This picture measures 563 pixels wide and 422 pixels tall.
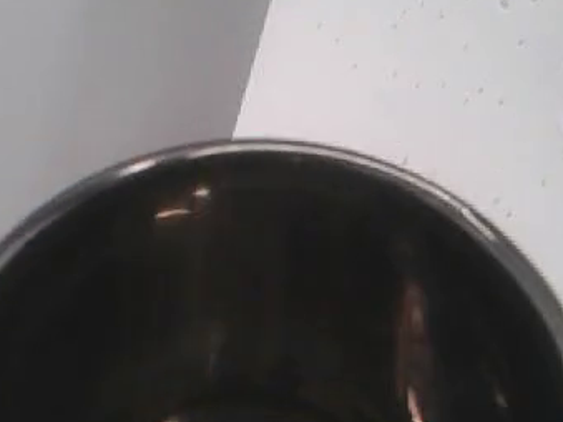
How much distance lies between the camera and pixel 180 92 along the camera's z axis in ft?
3.070

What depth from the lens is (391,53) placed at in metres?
0.394

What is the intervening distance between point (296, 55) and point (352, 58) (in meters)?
0.044

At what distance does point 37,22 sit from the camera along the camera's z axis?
795 millimetres

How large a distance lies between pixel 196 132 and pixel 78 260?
0.888 meters

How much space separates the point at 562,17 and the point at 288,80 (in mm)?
163

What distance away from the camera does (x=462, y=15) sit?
362 millimetres

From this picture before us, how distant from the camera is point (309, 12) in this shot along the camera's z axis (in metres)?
0.437

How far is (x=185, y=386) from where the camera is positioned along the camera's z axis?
117 millimetres

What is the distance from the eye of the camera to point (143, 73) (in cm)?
89.5

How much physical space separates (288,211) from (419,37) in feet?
0.976

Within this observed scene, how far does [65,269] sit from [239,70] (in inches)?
35.28

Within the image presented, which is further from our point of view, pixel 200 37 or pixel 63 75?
pixel 200 37

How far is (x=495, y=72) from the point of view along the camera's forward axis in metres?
0.350

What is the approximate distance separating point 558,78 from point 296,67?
0.157 m

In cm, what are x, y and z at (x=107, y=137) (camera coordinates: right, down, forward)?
(-19.5, -8.3, 90.2)

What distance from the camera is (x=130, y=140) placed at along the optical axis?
36.32 inches

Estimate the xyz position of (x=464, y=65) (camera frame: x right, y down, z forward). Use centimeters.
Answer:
(7.9, -6.3, 36.2)

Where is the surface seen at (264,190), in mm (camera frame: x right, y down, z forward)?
(-2, -3, 100)
